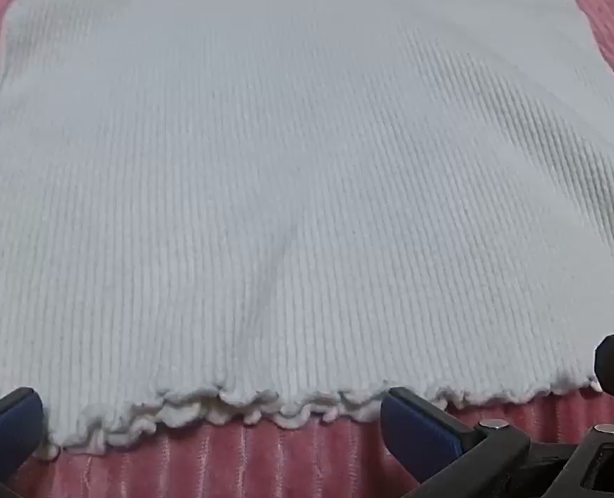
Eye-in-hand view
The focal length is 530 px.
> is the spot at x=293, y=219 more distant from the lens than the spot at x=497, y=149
no
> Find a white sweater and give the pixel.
x=265, y=137
